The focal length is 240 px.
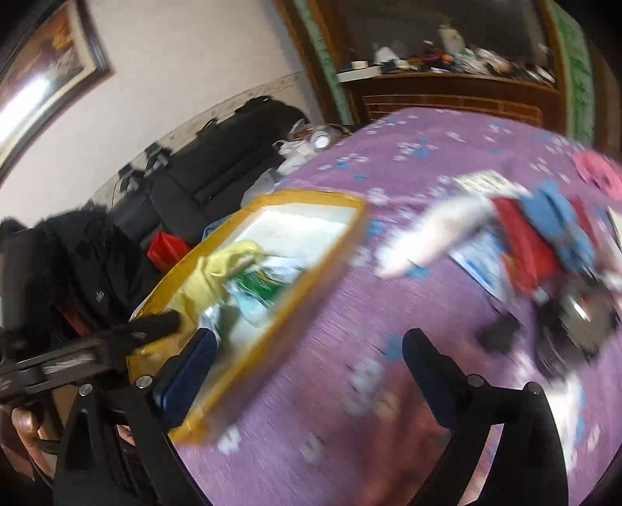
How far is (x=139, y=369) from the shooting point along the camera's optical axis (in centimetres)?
19.7

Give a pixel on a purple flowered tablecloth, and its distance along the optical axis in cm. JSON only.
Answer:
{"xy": [428, 163], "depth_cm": 33.8}

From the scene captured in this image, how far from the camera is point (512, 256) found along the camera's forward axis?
14.2 cm

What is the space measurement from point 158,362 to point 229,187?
3.422 ft

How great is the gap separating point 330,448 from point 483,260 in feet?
0.654

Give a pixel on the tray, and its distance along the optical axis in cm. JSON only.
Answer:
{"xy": [311, 273], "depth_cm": 19.5}

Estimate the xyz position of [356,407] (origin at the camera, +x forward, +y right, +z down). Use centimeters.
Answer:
(14.8, 3.4, 10.5)

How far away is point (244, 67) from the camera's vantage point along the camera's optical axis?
1.154 meters

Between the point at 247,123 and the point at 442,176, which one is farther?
the point at 247,123

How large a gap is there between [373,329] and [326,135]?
3.416 feet

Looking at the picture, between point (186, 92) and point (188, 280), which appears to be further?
point (186, 92)

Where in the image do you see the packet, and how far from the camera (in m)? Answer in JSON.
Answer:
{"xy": [264, 284], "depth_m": 0.216}

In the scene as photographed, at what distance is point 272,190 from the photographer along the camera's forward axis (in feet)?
1.372

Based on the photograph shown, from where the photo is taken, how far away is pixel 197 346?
3.63 inches

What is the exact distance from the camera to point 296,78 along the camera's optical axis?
1.415 m

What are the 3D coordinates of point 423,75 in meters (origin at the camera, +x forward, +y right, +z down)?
(0.778, 0.538, -0.882)

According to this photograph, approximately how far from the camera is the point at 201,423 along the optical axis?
0.128m

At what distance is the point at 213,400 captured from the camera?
135mm

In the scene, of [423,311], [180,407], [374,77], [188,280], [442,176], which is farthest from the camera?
[374,77]

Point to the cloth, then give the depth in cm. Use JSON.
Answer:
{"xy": [218, 268], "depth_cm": 24.4}

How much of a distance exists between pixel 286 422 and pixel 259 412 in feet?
0.084
